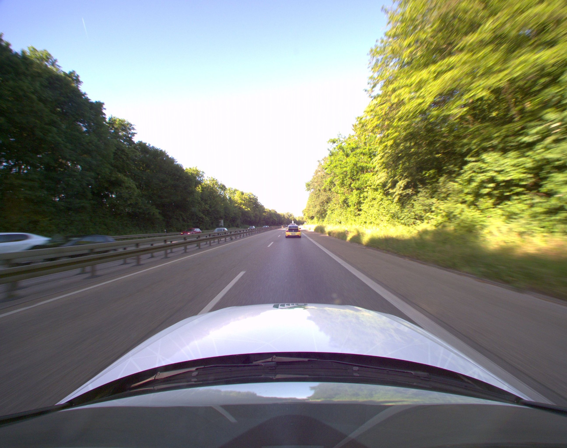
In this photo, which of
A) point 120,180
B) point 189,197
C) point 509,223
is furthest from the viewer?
point 189,197

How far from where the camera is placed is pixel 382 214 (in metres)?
20.5

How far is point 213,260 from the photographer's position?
9300 millimetres

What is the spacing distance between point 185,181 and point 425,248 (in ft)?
122

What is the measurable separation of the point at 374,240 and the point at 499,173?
6.32 meters

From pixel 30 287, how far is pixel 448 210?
55.5 feet

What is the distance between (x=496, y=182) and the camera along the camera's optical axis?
9013 mm

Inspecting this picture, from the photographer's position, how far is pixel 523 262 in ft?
16.0

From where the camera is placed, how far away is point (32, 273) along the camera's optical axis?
4990 millimetres

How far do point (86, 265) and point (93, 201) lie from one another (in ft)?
91.7

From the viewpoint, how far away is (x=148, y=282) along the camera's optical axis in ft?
19.2

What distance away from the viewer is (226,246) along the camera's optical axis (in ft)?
49.6

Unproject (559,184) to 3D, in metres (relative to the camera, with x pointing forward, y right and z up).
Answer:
(6.42, 8.22, 1.13)

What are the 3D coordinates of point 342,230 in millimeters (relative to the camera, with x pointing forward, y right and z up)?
(24120, 6294, -872)

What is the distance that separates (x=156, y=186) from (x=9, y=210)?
1594 centimetres

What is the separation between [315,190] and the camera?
52.6 m

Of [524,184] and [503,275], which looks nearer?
[503,275]

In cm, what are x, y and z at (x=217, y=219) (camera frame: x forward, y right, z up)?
(7364, -2441, 129)

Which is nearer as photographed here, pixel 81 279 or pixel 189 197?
pixel 81 279

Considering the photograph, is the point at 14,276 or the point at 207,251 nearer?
the point at 14,276

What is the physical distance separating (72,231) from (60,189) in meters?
4.44

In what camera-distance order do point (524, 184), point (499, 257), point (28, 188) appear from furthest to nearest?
point (28, 188) → point (524, 184) → point (499, 257)

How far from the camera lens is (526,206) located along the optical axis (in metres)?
8.43
